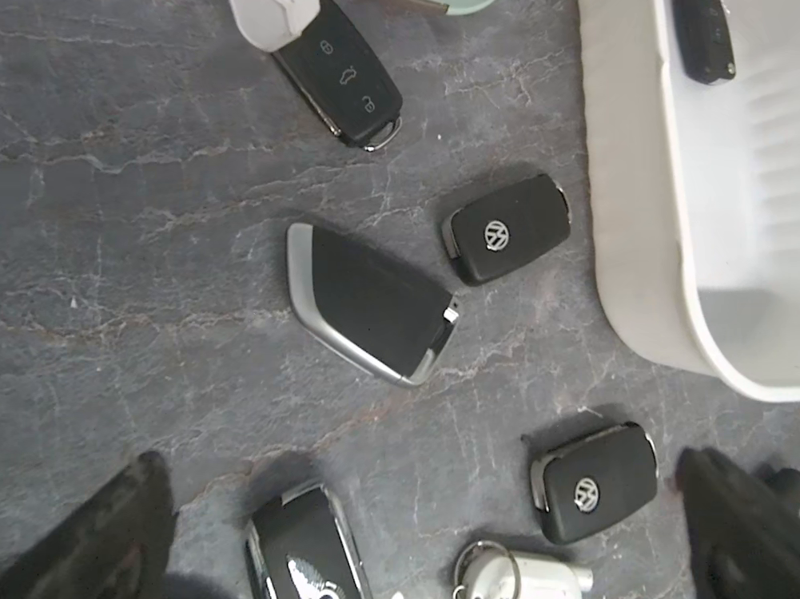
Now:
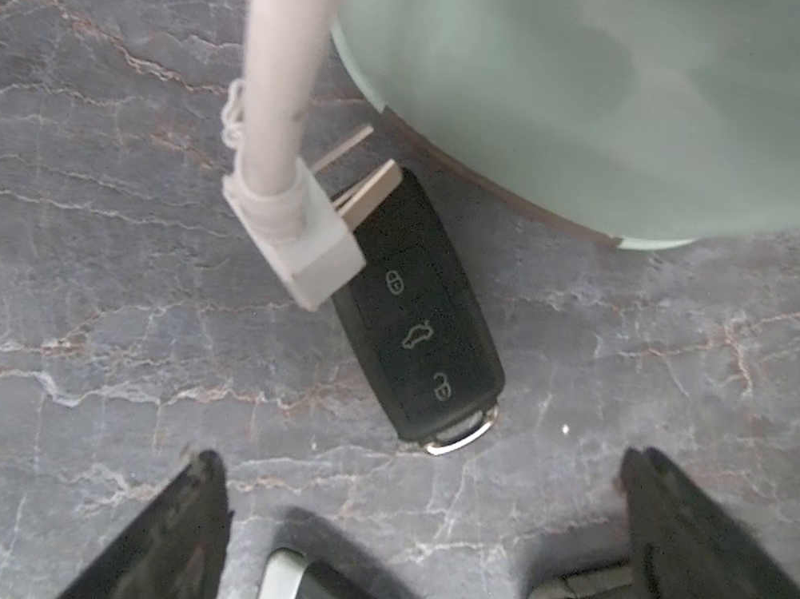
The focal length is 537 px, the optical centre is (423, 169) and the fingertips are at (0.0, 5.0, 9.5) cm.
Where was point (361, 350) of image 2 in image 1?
[312, 93]
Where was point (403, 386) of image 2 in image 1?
[344, 108]
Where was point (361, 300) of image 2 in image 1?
[307, 58]
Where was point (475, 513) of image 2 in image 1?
[400, 191]
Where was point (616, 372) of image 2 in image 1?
[459, 101]
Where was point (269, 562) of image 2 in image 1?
[288, 232]
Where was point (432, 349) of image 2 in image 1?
[358, 83]
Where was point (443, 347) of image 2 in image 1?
[364, 82]
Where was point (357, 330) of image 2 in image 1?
[308, 80]
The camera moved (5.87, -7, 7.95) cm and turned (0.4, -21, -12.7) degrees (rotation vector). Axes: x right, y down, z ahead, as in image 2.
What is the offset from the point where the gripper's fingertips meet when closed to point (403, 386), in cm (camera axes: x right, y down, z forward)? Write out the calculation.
In image 1: (344, 108)
Lens distortion: small
With the camera's turn undone = (344, 108) rotated by (-0.4, 21, 12.7) degrees = (557, 117)
Disparity in y = 117 - 386 = -269 px
Pixels from centre = 117 - 169 = -52 px
Depth = (focal length · move down - pixels from centre · move ahead) / disparity = (537 · (-7) - (-52) · 7.95) / (-269) = (-3759 - (-413.4)) / (-269) = -3345.6 / (-269) = 12.4 cm
Right of the camera ≈ -0.5 cm
Down from the camera ≈ 4.7 cm
From the fingertips = (right, down, depth) - fingertips = (-0.5, 4.7, 12.4) - (0.0, 5.0, 9.5) = (-0.5, -0.3, 2.9) cm
Would closing now pinch that exact spot? no
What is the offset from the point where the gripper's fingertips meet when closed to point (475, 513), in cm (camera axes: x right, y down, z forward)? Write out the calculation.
In image 1: (400, 191)
Lens distortion: small
With the camera's turn undone = (400, 191) rotated by (-0.4, 21, 12.7) degrees = (596, 213)
Disparity in y = 213 - 513 = -300 px
Pixels from centre = 213 - 169 = 44 px
Depth = (focal length · move down - pixels from centre · move ahead) / disparity = (537 · (-7) - 44 · 7.95) / (-300) = (-3759 - 349.8) / (-300) = -4108.8 / (-300) = 13.7 cm
Right of the camera ≈ 1.3 cm
Down from the camera ≈ 8.2 cm
From the fingertips = (right, down, depth) - fingertips = (1.3, 8.2, 13.7) - (0.0, 5.0, 9.5) = (1.3, 3.2, 4.2) cm
Would closing now pinch that exact spot? no
